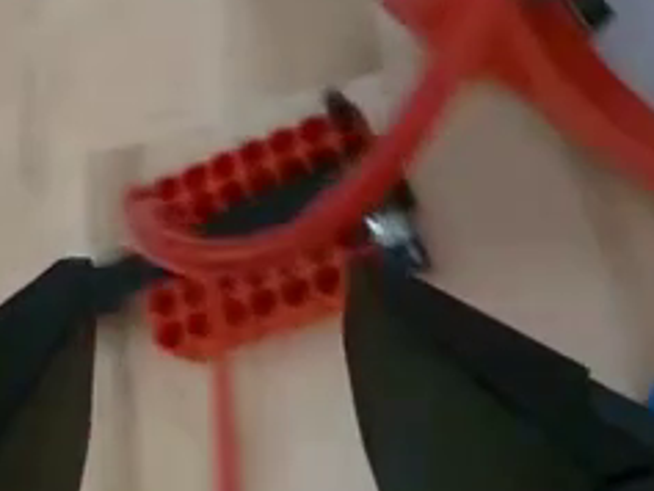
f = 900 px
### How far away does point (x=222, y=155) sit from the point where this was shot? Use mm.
~225 mm

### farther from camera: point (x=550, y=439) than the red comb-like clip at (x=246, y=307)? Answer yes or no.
no

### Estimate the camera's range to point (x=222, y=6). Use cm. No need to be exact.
~26 cm

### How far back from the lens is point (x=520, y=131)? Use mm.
~224 mm

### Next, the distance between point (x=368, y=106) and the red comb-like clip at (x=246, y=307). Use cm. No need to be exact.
~6 cm

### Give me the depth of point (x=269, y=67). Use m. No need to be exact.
~0.25 m

